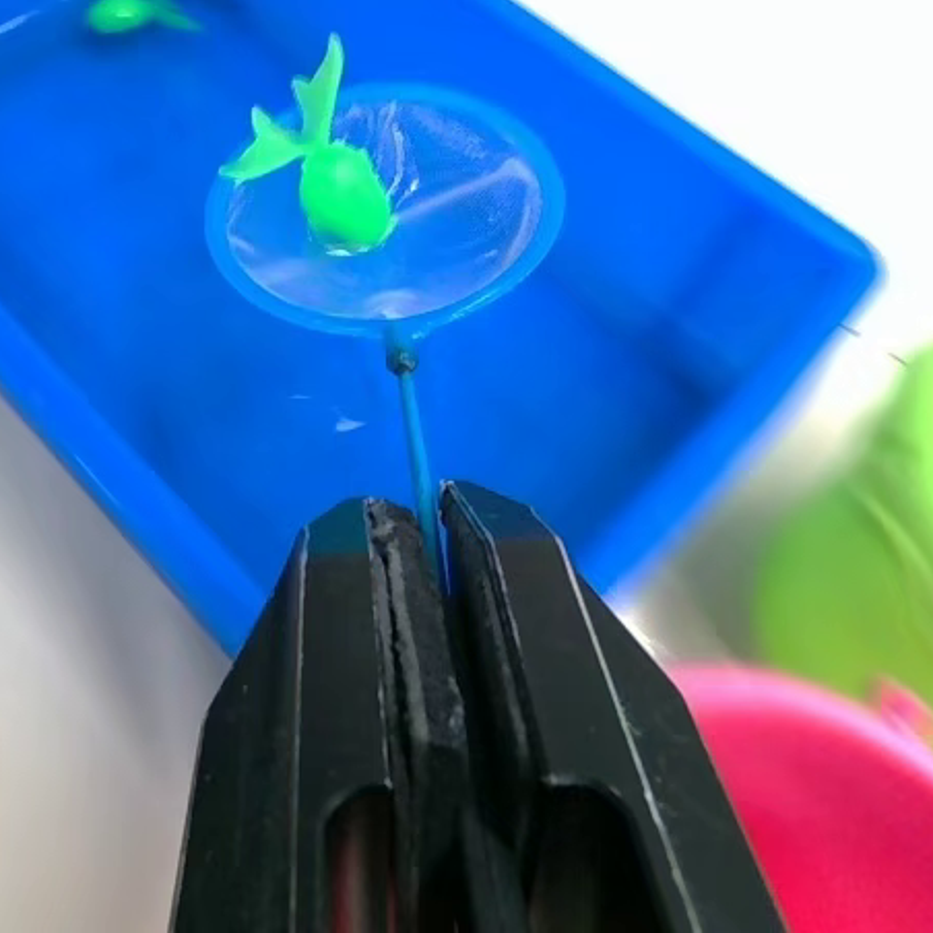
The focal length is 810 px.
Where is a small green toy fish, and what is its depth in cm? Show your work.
Pixel: (120, 13)
Endpoints: (87, 10), (175, 6)
Apparent size = sqrt((175 - 87)^2 + (10 - 6)^2) = 88 px
True size: about 3.5 cm
Distance from the camera = focal length * true size / apparent size = 810 * 3.5 / 88 = 32.2 cm
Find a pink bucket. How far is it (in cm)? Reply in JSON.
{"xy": [822, 779], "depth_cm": 14.7}
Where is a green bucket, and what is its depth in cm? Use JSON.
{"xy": [886, 572], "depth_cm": 17.3}
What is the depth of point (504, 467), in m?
0.234
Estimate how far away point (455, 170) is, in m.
0.187
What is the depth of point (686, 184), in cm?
22.9
